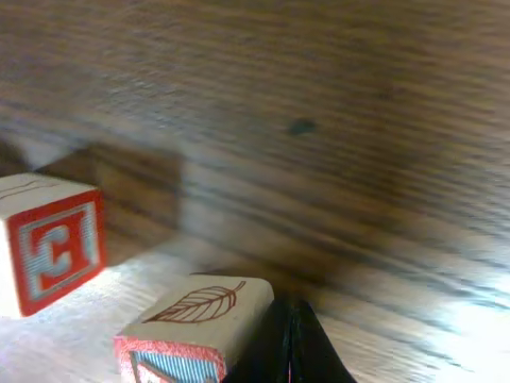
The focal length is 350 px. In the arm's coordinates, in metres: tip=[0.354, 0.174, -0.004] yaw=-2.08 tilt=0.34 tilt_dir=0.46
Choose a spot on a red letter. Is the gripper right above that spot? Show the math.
Red letter: at (29, 255)
Spot straight below the gripper: (292, 308)
Offset right in the picture ≈ -0.065 m
Offset up in the picture ≈ 0.019 m
Picture right, in the arm's axes = (cos(yaw), sin(yaw)) = (cos(-2.08), sin(-2.08)) = (-0.487, -0.873)
Picture up, in the arm's axes = (-sin(yaw), cos(yaw)) = (0.873, -0.487)
Move = offset right × picture right + offset up × picture up = -0.065 × (-0.487, -0.873) + 0.019 × (0.873, -0.487) = (0.048, 0.047) m
New position = tip + move = (0.354, 0.174) + (0.048, 0.047) = (0.402, 0.221) m
Length of the move = √(0.048² + 0.047²) = 0.067 m
Lined up (within 0.02 m)? 0.067 ≥ 0.02, so no
